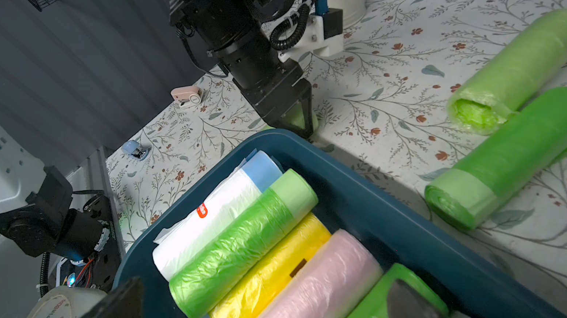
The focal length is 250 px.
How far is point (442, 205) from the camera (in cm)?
21.8
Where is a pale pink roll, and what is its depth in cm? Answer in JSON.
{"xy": [334, 280], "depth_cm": 19.0}
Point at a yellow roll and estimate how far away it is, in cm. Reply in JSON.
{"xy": [269, 277], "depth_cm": 22.0}
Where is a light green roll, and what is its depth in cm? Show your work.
Position in the image: (481, 106)
Endpoints: (502, 49), (538, 89)
Apparent span = √((538 - 502)² + (89 - 49)²) = 54 px
True span ≈ 5.0 cm
Distance from the camera = focal length · true span / apparent span = 250 · 5.0 / 54 = 23.1 cm
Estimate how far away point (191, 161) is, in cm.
43.9
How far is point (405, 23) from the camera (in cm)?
41.9
